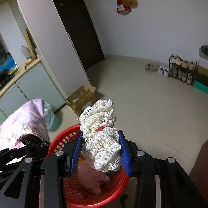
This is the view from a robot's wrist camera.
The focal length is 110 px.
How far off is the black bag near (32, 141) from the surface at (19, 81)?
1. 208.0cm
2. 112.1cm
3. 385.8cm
2.
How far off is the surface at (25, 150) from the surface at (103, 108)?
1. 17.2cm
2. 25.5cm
1.
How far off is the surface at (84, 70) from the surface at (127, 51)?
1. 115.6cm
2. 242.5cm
1.
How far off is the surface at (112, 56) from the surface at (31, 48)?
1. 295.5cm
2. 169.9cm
2.
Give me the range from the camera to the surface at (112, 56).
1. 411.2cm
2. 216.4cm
2.
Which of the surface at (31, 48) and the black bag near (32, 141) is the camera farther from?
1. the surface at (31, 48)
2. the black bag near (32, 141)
1.
